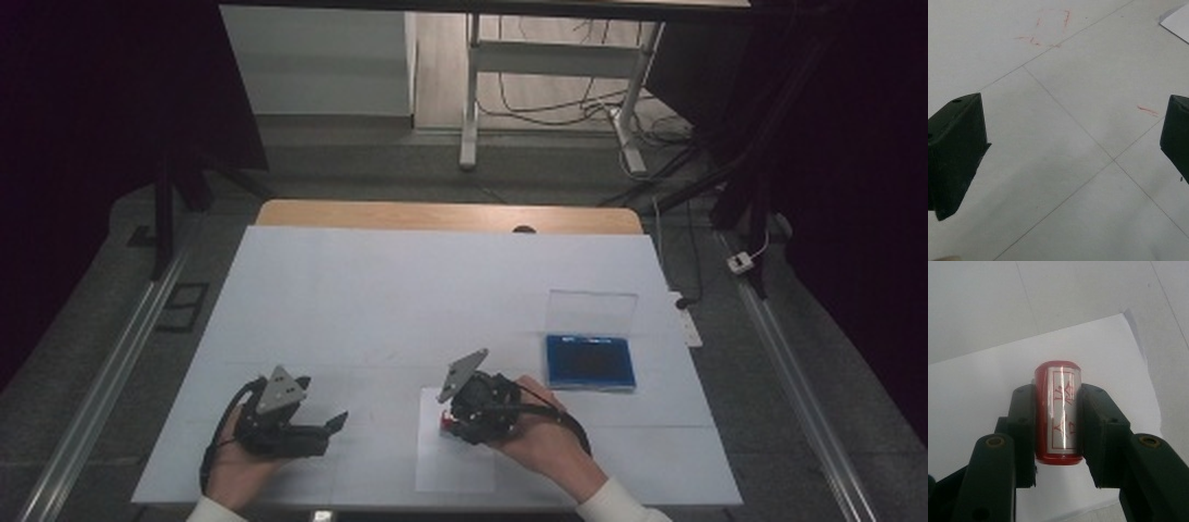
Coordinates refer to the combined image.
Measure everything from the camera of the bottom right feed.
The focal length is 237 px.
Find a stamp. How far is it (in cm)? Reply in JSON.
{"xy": [1058, 419], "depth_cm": 9.4}
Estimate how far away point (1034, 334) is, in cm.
15.1
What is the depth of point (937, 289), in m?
0.154
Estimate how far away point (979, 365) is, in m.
0.145
